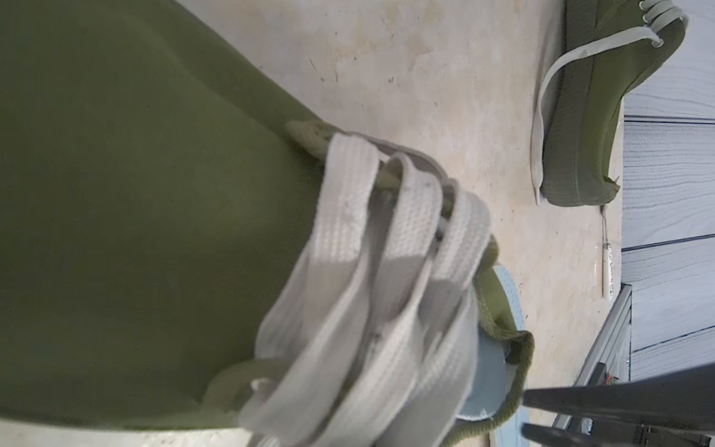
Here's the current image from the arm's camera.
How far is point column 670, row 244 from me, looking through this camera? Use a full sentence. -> The distance between the lens and point column 670, row 244 is 0.647 m.
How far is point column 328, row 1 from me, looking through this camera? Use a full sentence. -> The distance between the lens and point column 328, row 1 is 0.167 m.
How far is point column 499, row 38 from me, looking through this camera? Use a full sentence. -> The distance between the lens and point column 499, row 38 is 0.275 m.
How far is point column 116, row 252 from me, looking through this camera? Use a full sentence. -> The distance between the lens and point column 116, row 252 is 0.105 m.
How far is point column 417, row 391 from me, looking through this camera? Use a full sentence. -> The distance between the lens and point column 417, row 391 is 0.079 m.
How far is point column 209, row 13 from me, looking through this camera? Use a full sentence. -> The distance between the lens and point column 209, row 13 is 0.131 m.
